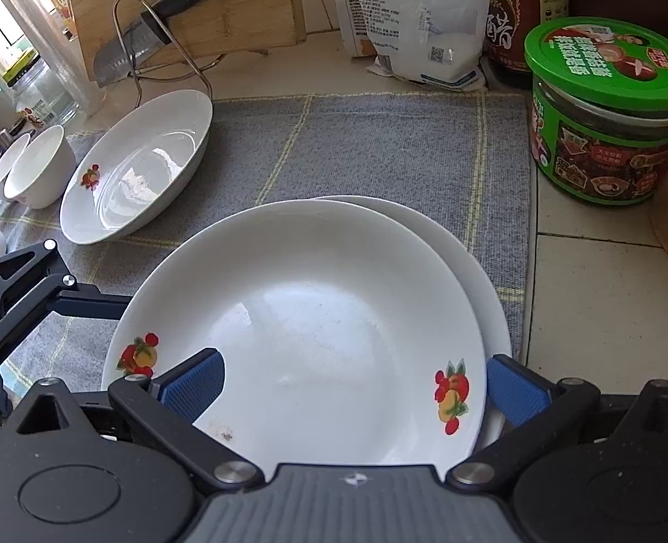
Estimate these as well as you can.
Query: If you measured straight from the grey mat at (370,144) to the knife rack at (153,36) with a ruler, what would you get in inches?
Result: ~11 inches
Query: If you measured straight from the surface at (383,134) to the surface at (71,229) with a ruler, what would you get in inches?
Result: ~11 inches
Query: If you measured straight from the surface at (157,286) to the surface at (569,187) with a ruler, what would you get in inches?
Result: ~9 inches
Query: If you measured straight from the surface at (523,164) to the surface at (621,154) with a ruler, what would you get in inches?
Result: ~3 inches
